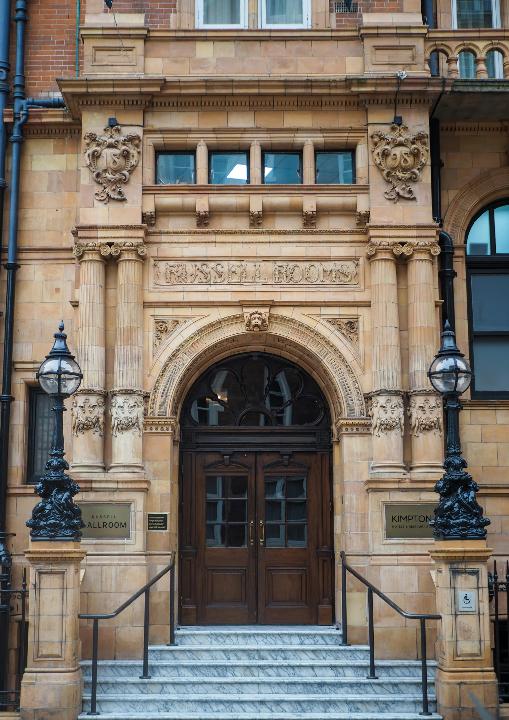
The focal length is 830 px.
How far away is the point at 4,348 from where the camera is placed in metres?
13.5

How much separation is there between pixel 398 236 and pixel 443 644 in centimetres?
604

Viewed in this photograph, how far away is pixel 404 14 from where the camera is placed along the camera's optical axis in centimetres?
1351

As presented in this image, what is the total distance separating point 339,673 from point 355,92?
342 inches

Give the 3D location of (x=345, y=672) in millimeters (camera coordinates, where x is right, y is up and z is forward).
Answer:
(1222, -4199, 11219)

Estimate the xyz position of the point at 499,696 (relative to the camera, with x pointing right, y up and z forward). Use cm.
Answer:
(309, -424, 1052)

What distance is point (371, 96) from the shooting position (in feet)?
43.4

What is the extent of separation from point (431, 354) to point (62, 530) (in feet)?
19.6

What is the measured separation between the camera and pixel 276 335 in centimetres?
1314

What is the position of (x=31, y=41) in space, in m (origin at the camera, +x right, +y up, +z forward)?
(-3.88, 5.55, 14.52)

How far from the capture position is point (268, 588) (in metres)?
13.3

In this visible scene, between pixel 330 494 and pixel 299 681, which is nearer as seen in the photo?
pixel 299 681

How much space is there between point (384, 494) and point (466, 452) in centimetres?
205

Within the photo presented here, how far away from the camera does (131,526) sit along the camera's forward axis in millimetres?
12234

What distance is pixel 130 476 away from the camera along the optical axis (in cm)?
1230

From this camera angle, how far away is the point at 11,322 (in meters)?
13.6

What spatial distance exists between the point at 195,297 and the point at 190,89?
11.0 ft

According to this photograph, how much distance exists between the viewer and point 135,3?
13.7 metres

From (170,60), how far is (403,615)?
30.1 ft

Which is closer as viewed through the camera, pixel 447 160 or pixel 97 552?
pixel 97 552
